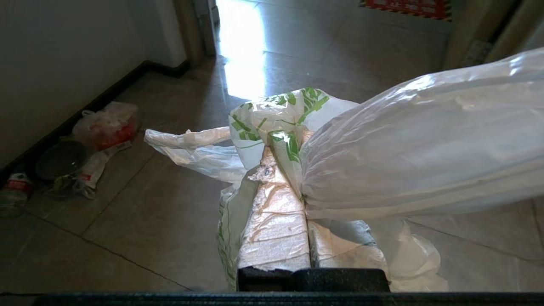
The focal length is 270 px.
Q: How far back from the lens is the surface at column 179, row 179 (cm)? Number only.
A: 90.9
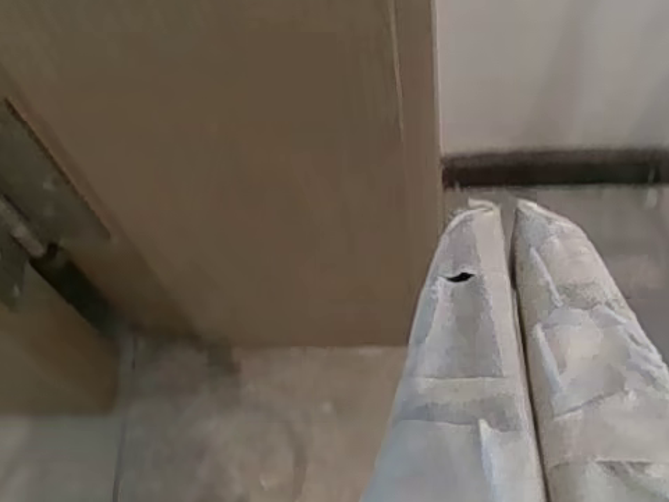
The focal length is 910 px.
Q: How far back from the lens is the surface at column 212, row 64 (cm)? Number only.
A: 41.1
